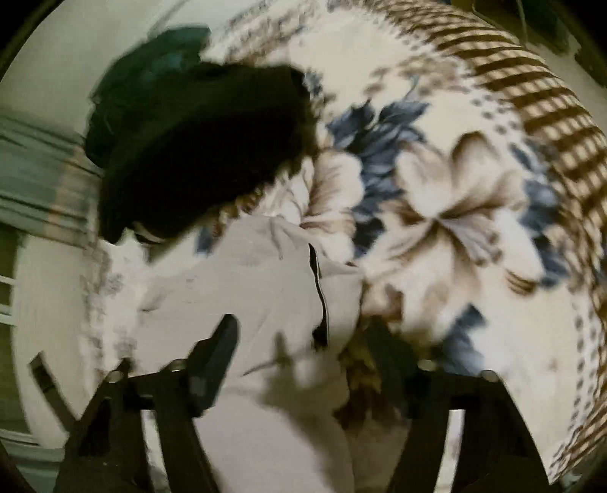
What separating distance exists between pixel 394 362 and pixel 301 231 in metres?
0.149

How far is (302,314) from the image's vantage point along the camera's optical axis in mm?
200

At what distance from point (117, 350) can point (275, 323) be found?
599 mm

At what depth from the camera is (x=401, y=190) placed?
181 millimetres

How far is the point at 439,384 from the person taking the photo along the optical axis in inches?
2.36

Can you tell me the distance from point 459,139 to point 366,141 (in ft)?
0.305

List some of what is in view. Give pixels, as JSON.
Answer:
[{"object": "bedspread", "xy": [546, 106]}]

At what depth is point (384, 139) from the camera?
0.636ft

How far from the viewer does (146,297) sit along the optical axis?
14.20 inches

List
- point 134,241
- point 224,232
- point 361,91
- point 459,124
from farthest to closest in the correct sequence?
point 134,241 > point 224,232 > point 361,91 > point 459,124

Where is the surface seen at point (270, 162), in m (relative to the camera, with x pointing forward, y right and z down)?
(0.248, -0.035, -0.107)

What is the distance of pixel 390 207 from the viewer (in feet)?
0.608

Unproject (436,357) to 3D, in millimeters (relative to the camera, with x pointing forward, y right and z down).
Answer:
(147, 104, 78)

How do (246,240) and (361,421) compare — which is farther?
(246,240)

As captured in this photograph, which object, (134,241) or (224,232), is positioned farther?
(134,241)

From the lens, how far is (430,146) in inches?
6.68

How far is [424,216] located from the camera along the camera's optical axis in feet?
0.556

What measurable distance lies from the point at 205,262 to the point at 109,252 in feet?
2.097
